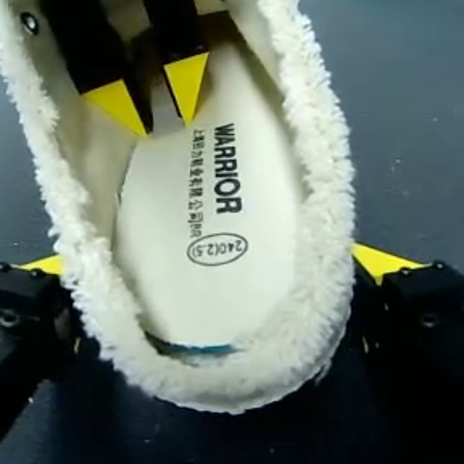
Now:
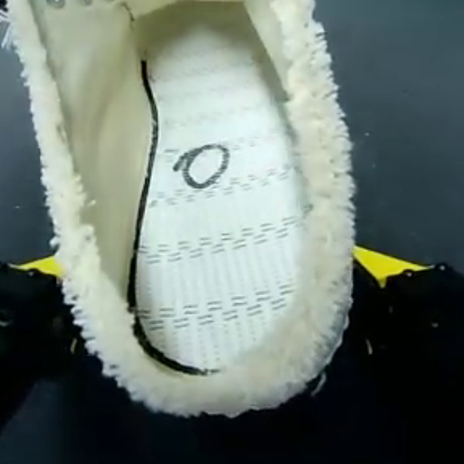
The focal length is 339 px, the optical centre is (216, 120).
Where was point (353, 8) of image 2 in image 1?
[370, 28]
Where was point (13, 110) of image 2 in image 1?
[15, 131]
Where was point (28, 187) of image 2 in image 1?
[30, 214]
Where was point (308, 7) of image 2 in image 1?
moved
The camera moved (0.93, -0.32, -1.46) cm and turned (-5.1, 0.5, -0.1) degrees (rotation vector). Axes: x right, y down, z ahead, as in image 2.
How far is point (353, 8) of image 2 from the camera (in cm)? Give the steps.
Match in image 1: (370, 28)
Lens distortion: too large to triangulate
Depth by eye ≈ 27.6 cm
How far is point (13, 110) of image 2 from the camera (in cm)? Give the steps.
Match in image 1: (15, 131)
Lens distortion: too large to triangulate
Depth by eye ≈ 22.3 cm
